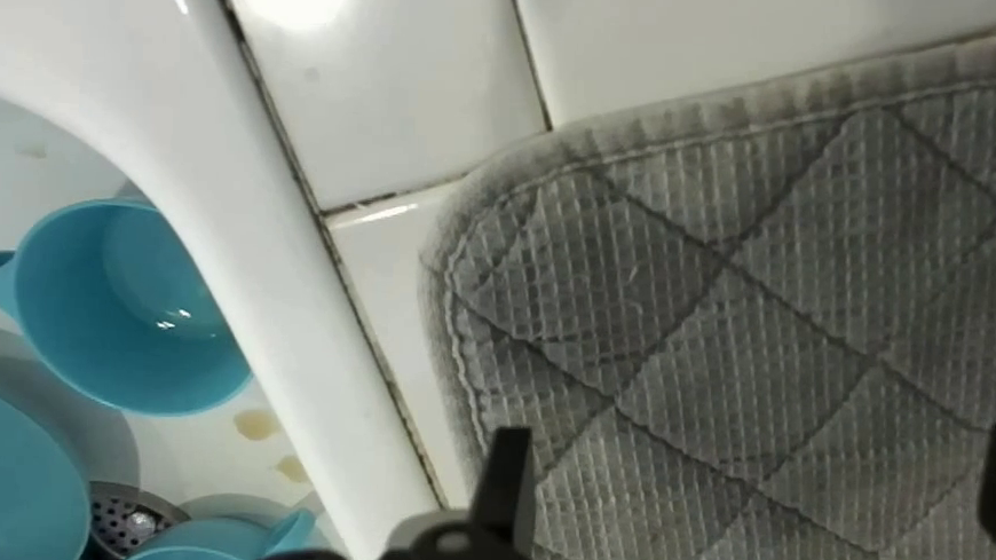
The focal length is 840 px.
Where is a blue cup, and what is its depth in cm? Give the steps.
Position in the image: (100, 286)
Endpoints: (41, 221), (147, 413)
Size in the image = sqrt((147 - 41)**2 + (413 - 221)**2) = 219 px
True size ~ 8.7 cm
Distance from the camera = focal length * true size / size in the image = 840 * 8.7 / 219 = 33.4 cm
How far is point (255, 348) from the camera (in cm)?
20.5
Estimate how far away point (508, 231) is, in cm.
18.5
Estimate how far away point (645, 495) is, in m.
0.223
